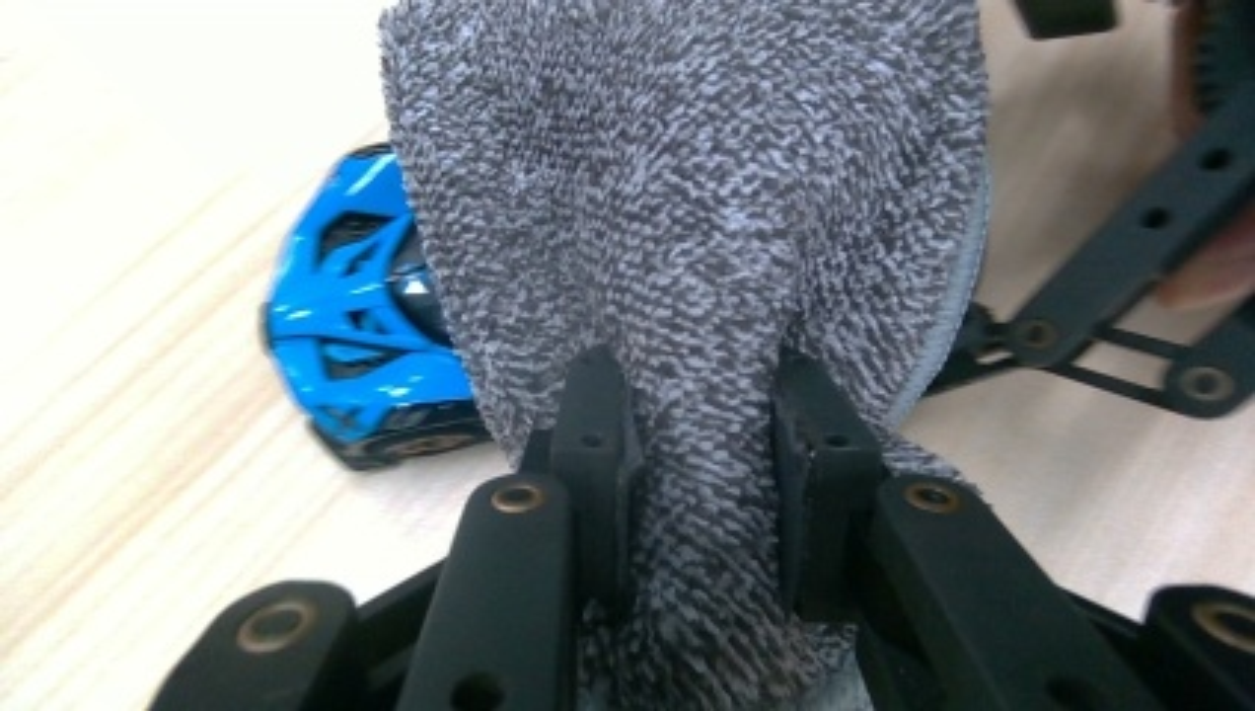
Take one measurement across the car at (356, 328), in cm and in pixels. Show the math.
True size ≈ 6.1 cm
Endpoints: (314, 196), (398, 458)
Size in the image = √((398 − 314)² + (458 − 196)²) = 275 px
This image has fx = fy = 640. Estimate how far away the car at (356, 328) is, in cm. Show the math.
Depth = focal length × true size / size in the image = 640 × 6.1 / 275 = 14.2 cm
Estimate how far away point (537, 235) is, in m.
0.095
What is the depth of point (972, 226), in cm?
8.8
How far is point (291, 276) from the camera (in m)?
0.138
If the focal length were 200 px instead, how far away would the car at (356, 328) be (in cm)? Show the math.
Depth = focal length × true size / size in the image = 200 × 6.1 / 275 = 4.4 cm
